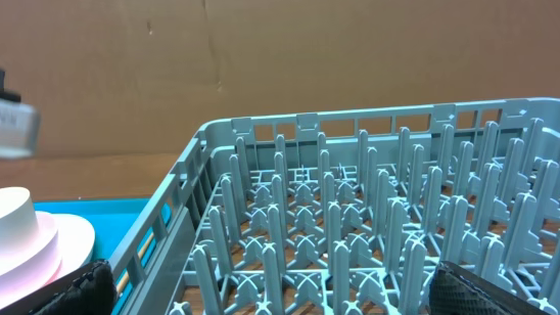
| proximity winner pixel (170,77) vs pixel (273,126) | pixel (273,126) |
| camera range to pixel (50,181) (centimetres) | 58.2 |
| measured distance pixel (119,0) to pixel (273,126) (centimetres) | 33.6 |
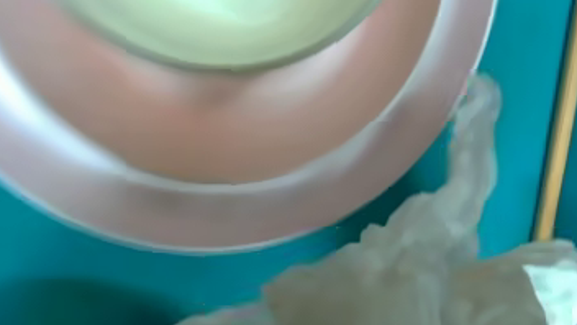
| camera range to pixel (217,247) (centimetres) | 18.2 |
| measured distance pixel (189,273) to pixel (458,82) (centimetres) | 12.1 |
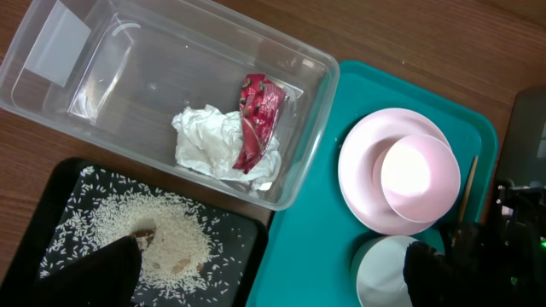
| camera range to pixel (419,141) (centimetres) | 39.9 |
| measured distance pixel (461,208) to pixel (326,292) (centimetres) | 25.1 |
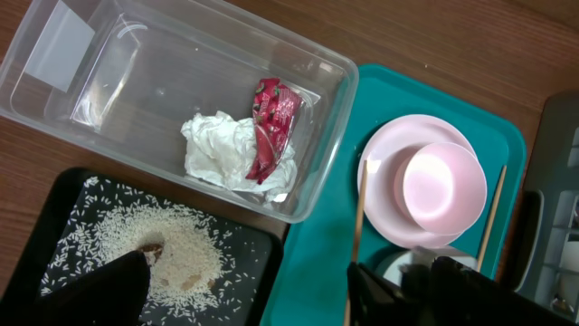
| camera range to pixel (87,243) (centimetres) | 35.4 |
| measured distance pixel (503,170) to pixel (87,243) (centimetres) | 58.3 |
